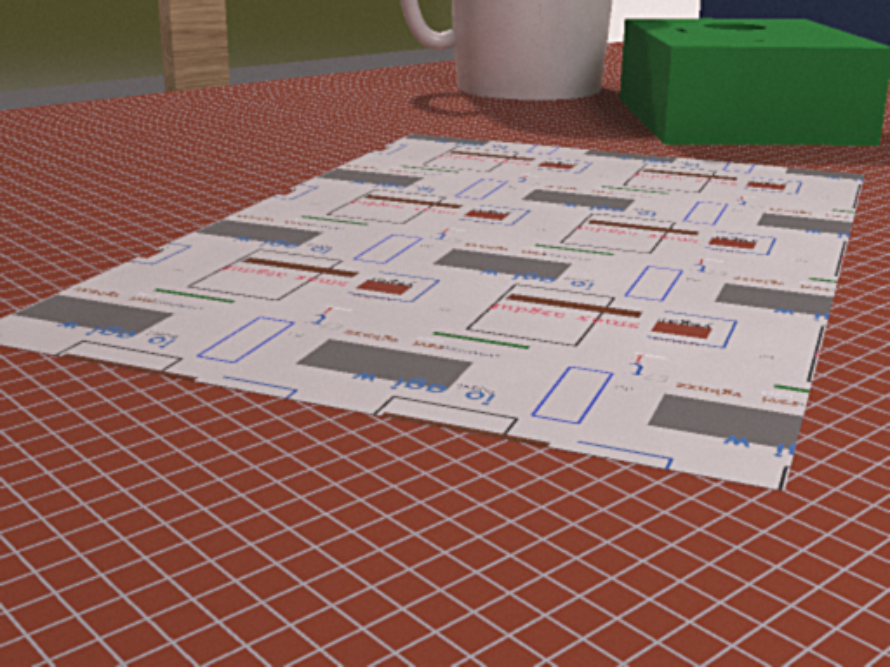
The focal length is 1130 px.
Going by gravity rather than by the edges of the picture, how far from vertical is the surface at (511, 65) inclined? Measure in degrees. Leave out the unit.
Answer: 5
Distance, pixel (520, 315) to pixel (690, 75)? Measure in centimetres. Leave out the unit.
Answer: 25.5
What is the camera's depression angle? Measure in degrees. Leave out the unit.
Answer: 21
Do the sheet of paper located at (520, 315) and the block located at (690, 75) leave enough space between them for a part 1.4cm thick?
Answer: yes
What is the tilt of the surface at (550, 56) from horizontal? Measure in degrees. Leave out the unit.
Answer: 86
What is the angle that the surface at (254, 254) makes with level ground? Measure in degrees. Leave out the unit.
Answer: 0
